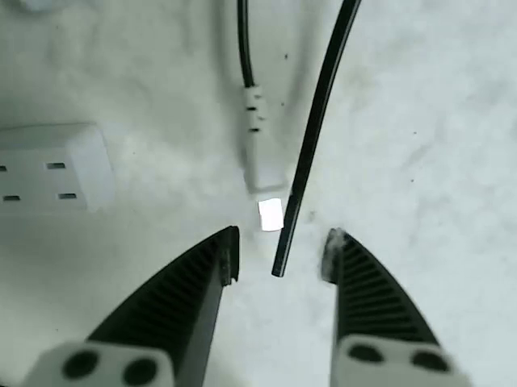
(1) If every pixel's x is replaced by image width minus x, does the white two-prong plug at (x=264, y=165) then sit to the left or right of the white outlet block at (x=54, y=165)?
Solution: Left.
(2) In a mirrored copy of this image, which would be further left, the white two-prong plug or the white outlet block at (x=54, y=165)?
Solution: The white two-prong plug.
